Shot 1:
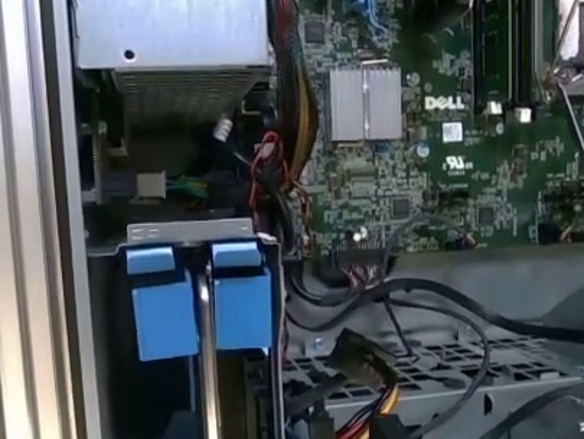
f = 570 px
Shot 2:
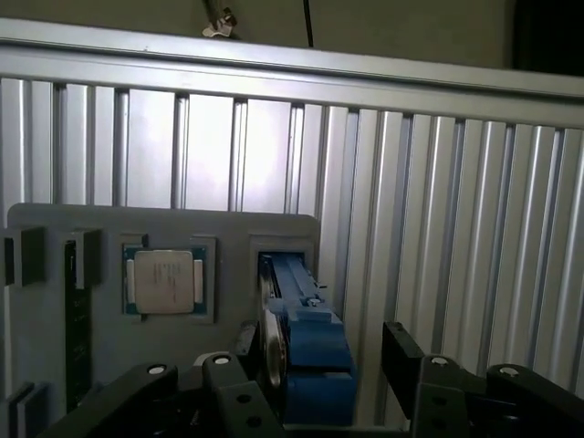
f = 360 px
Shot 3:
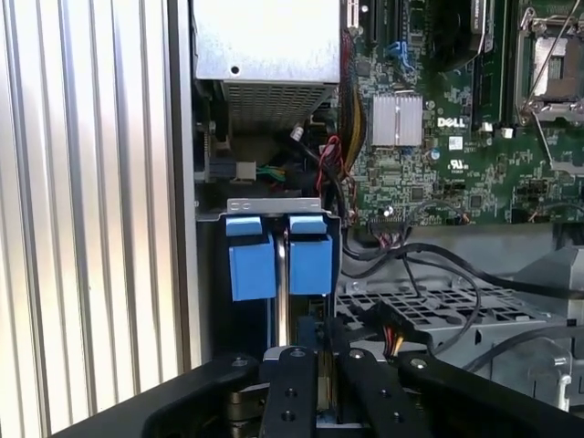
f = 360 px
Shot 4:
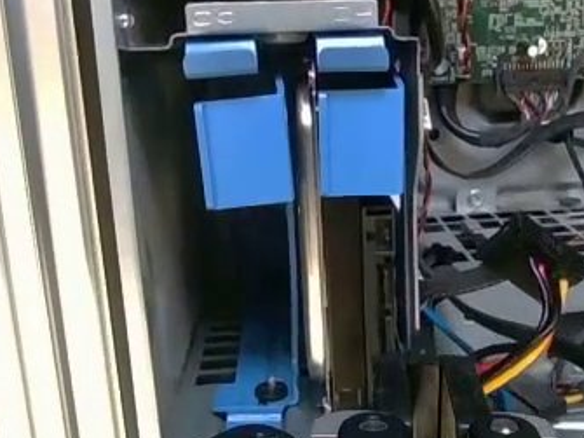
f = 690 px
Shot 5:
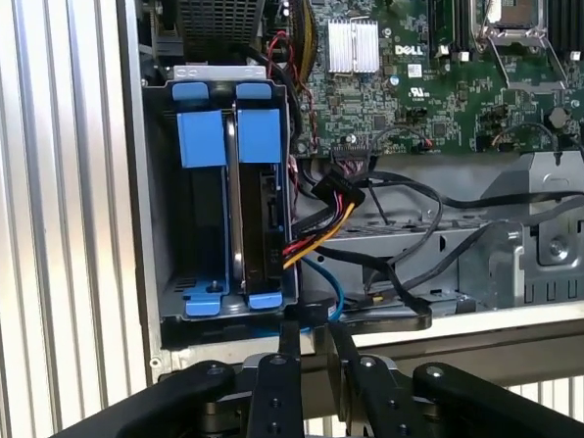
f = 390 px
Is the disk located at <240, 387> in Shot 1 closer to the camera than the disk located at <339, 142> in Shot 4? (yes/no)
No.
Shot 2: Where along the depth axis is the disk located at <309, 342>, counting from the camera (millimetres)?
113
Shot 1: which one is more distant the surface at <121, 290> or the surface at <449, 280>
surface at <449, 280>
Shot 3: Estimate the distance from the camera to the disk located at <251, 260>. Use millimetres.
171
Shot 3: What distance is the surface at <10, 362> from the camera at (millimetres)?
313
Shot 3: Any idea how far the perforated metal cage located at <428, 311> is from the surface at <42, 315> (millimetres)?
329
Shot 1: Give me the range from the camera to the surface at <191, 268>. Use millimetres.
209
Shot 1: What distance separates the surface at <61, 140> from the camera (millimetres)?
177
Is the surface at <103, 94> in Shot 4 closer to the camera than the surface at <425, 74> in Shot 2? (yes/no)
Yes.
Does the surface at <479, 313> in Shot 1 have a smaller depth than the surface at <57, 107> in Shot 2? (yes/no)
No.
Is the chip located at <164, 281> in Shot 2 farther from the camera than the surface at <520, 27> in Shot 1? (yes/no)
No.
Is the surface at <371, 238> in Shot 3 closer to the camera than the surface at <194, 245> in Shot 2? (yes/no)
No.
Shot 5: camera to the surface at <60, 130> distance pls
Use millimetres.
321
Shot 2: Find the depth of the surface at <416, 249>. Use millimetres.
266
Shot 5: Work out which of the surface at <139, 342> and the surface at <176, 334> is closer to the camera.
surface at <176, 334>
